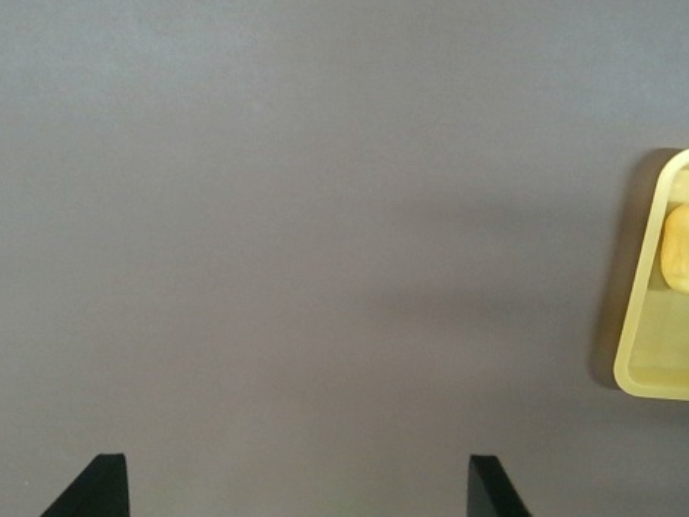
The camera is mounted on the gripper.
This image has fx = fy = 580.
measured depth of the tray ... 62.1 cm.
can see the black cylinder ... Nope.
